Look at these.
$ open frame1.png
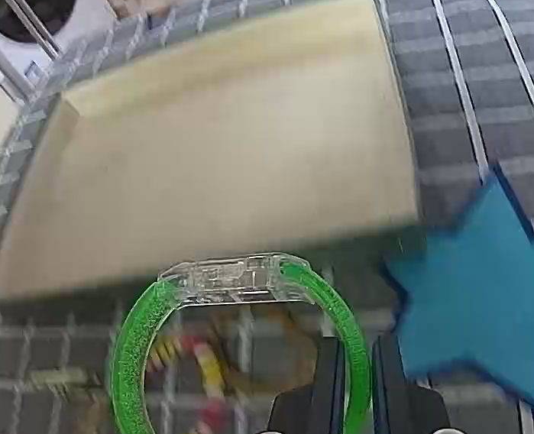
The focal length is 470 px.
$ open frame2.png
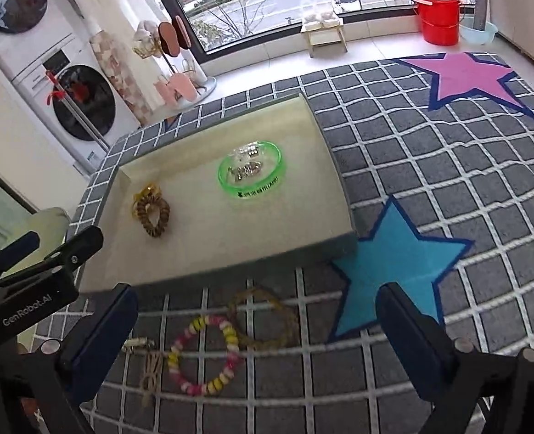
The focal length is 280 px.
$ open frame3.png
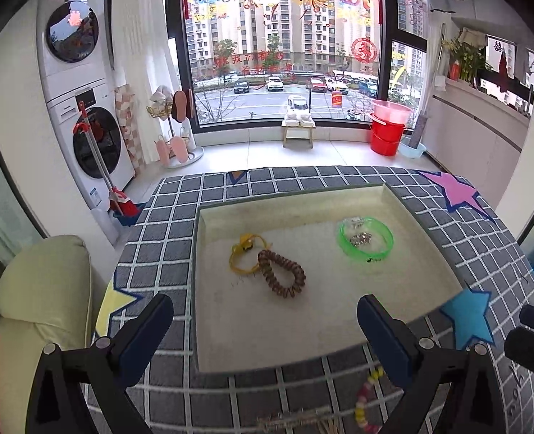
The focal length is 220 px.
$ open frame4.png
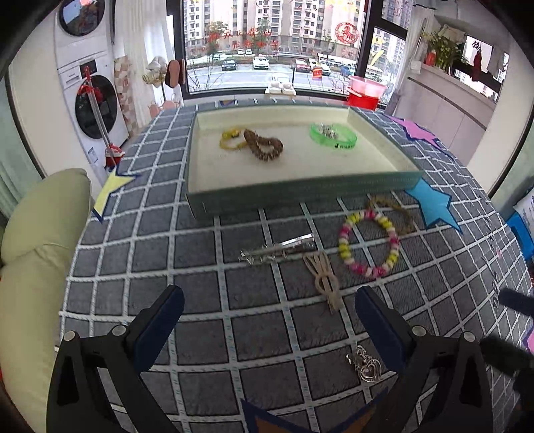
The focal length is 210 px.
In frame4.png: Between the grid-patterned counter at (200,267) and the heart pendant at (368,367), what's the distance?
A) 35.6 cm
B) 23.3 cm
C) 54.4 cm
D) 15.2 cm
D
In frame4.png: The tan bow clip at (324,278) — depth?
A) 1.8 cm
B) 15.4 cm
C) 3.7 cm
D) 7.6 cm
B
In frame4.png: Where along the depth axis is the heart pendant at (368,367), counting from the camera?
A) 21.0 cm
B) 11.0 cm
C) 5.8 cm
B
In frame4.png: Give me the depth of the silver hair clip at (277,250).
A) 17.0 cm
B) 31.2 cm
A
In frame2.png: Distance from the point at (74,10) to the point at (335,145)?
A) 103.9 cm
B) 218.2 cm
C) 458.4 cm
B
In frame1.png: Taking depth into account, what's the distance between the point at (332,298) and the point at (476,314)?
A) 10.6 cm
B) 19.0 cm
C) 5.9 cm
A
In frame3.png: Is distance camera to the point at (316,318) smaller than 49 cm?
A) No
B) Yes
B
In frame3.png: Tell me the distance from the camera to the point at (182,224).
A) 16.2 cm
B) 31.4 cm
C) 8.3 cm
B
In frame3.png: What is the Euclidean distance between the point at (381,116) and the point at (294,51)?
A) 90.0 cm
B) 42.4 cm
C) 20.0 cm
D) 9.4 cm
A
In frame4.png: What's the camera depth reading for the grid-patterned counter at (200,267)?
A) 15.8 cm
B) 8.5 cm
A
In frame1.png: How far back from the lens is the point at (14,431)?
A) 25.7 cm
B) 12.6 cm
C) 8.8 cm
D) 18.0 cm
A
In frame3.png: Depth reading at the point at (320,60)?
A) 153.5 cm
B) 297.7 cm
A
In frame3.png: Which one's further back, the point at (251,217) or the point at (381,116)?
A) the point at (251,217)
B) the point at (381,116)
B
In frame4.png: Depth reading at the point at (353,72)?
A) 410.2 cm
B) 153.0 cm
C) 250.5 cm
B
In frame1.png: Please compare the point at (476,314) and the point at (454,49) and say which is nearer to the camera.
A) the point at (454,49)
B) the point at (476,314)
B
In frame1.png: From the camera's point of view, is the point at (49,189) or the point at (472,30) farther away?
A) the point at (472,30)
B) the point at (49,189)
B
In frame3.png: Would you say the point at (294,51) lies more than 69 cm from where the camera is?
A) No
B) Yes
B
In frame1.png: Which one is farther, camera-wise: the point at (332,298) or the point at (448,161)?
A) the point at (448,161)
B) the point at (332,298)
A
